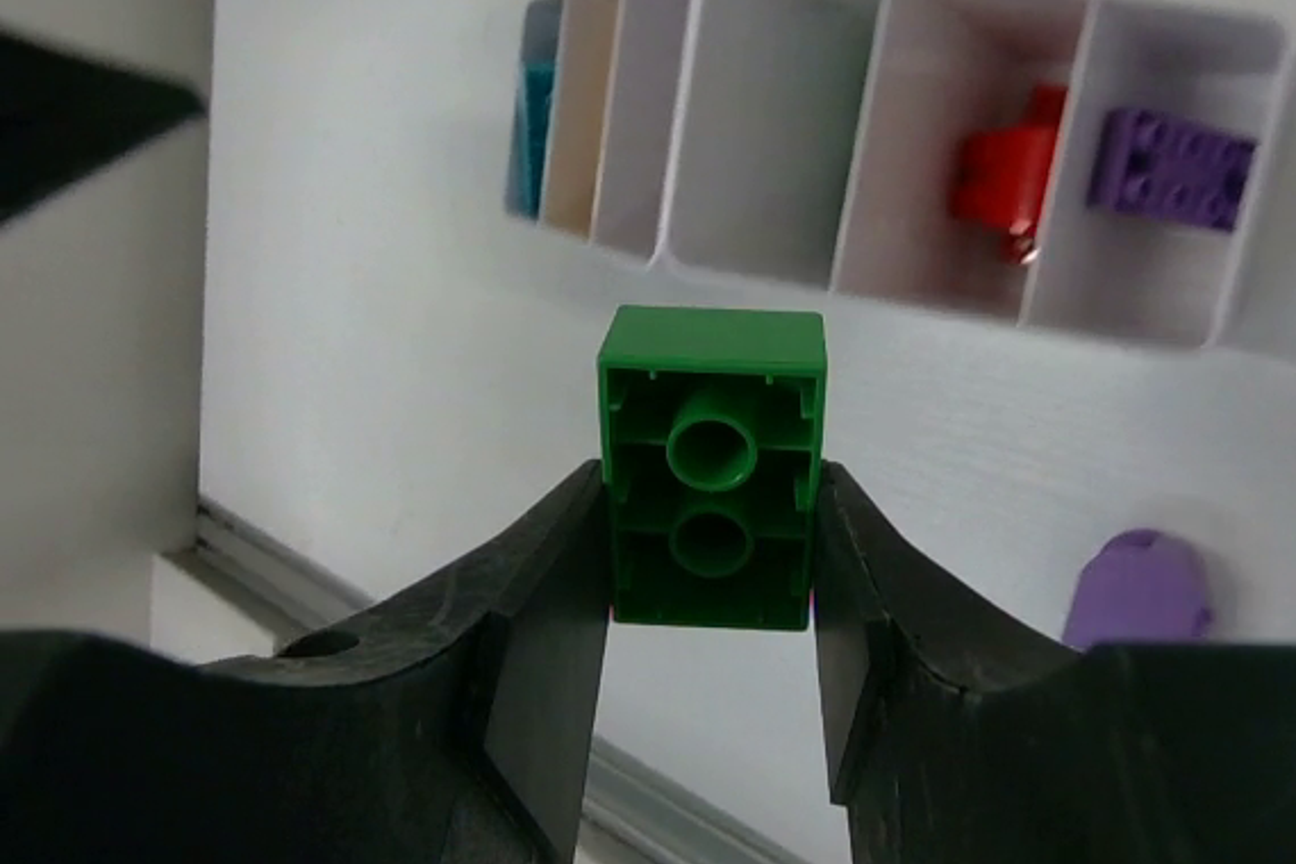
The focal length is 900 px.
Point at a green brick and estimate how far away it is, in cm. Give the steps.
Pixel: (710, 389)
Opposite edges: (703, 624), (714, 310)
Size in the image = sqrt((714 - 703)**2 + (624 - 310)**2) = 314 px
Physical size ~ 4.9 cm
Distance = focal length * physical size / size in the image = 900 * 4.9 / 314 = 14.0 cm
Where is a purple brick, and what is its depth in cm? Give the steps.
Pixel: (1165, 167)
Opposite edges: (1159, 220), (1184, 120)
Size in the image = sqrt((1184 - 1159)**2 + (220 - 120)**2) = 103 px
Physical size ~ 3.0 cm
Distance = focal length * physical size / size in the image = 900 * 3.0 / 103 = 26.2 cm
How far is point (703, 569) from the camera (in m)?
0.134
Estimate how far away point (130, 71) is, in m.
0.291
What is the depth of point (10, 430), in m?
0.661
